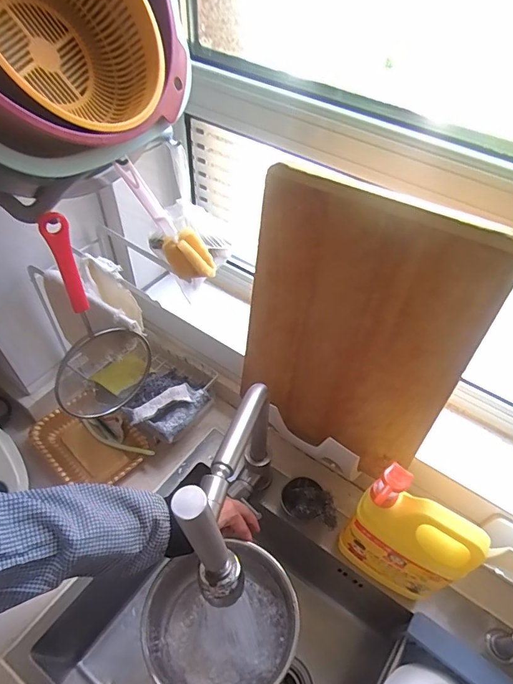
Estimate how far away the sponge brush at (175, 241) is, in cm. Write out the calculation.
Edges: (127, 160), (202, 280)
True span across the line of sight: about 17.6 cm
Span in the image = sqrt((202 - 127)^2 + (280 - 160)^2) = 142 px
Focal length: about 430 px
Distance from the camera = focal length * true span / span in the image = 430 * 17.6 / 142 = 53.3 cm
